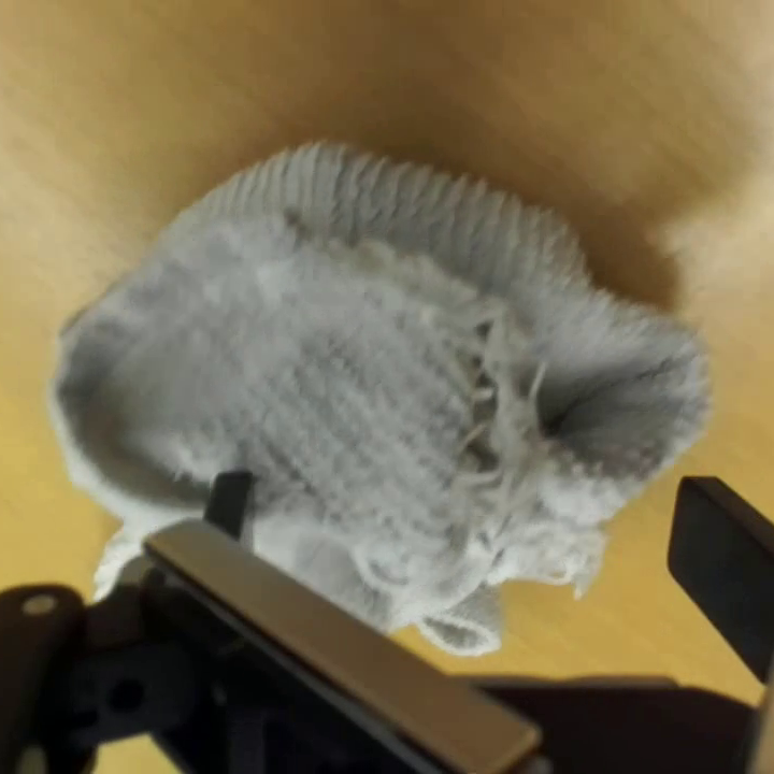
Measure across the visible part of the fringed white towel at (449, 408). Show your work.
True size ≈ 14.1 cm
Endpoints: (59, 343), (687, 448)
Apparent size = √((687 - 59)² + (448 - 343)²) = 637 px
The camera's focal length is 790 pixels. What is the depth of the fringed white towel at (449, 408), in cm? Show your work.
Depth = focal length · true size / apparent size = 790 · 14.1 / 637 = 17.5 cm
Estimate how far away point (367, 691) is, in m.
0.082
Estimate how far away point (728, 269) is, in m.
0.194
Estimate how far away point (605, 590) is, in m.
0.268
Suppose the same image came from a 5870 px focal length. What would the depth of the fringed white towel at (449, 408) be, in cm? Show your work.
Depth = focal length · true size / apparent size = 5870 · 14.1 / 637 = 129.9 cm
